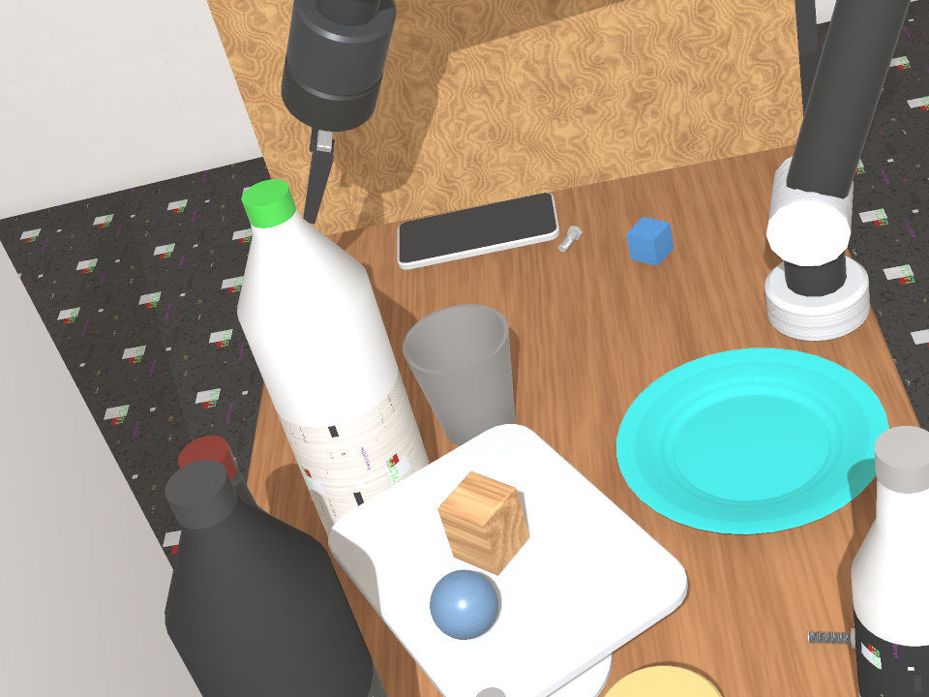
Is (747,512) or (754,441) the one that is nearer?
(747,512)

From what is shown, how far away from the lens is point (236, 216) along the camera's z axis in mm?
3273

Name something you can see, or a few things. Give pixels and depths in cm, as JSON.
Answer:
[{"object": "bolt", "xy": [832, 638], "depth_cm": 85.3}, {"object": "phone", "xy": [477, 230], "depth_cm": 130.0}]

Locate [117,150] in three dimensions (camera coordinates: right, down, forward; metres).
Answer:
(-0.881, -0.502, 3.435)

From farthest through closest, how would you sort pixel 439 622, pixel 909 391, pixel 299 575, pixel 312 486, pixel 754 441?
pixel 909 391 → pixel 754 441 → pixel 312 486 → pixel 439 622 → pixel 299 575

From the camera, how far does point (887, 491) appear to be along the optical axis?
2.188 ft

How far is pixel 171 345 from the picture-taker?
291.0cm

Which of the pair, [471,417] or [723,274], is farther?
[723,274]

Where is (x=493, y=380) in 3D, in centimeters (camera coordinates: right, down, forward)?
(2.2, 2.5, 103.0)

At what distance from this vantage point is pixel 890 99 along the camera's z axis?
9.953ft

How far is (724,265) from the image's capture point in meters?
1.186

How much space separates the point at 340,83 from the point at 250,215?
20.7cm

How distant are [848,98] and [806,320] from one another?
0.632 feet

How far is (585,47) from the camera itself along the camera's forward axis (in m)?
1.312

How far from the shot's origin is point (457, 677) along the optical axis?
2.517 feet

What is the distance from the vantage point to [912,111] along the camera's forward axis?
297.6 centimetres

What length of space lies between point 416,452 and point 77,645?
626 mm

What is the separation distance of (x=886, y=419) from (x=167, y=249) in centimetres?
248.1
